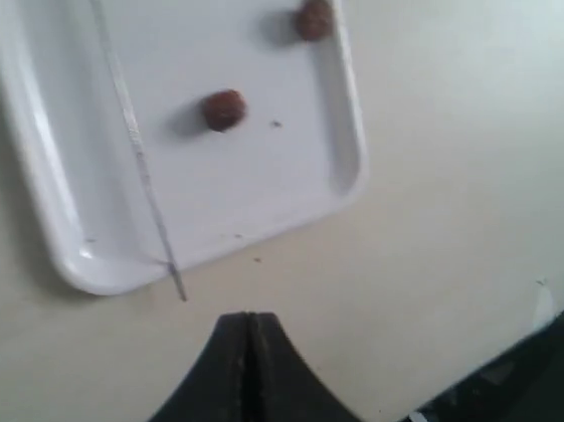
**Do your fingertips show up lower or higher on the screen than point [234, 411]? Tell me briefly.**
The fingertips are higher in the picture.

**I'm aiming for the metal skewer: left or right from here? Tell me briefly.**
From what I can see, left.

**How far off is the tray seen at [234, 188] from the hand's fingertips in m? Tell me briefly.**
Roughly 0.180 m.

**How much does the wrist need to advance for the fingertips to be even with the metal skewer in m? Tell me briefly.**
Close to 0.173 m.

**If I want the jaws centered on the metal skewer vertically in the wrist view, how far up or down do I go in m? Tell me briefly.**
0.058 m up in the wrist view.

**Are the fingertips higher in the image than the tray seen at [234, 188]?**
No.

